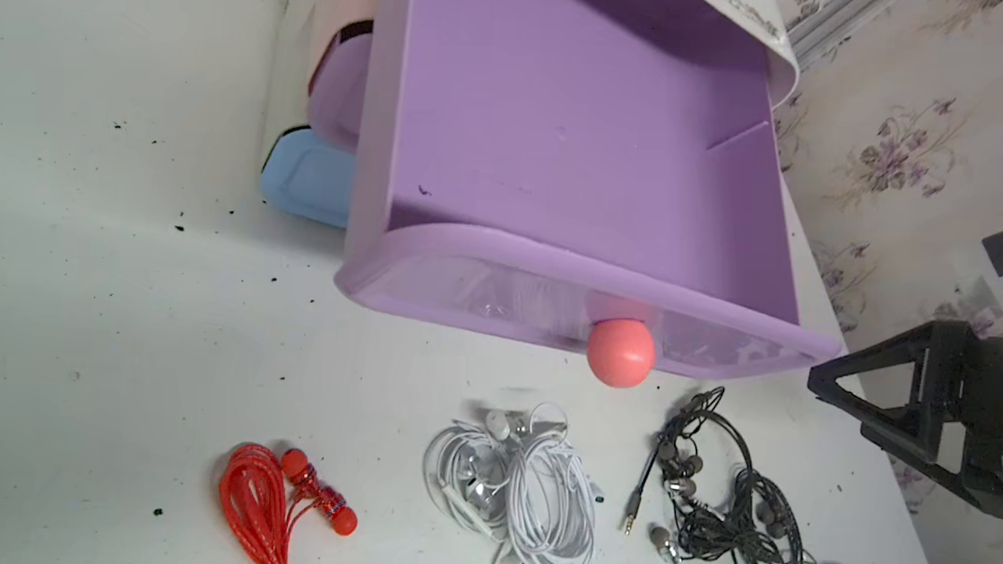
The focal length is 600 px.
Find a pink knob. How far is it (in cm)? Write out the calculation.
Position in the image: (621, 342)
Edge pixels: (586, 353), (654, 353)
Size in pixels = 654 - 586 = 68 px
Real size ≈ 2.3 cm
Distance = focal length * real size / size in pixels = 600 * 2.3 / 68 = 20.3 cm
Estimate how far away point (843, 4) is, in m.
0.83
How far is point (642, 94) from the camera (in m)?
0.31
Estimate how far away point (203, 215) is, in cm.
31.8
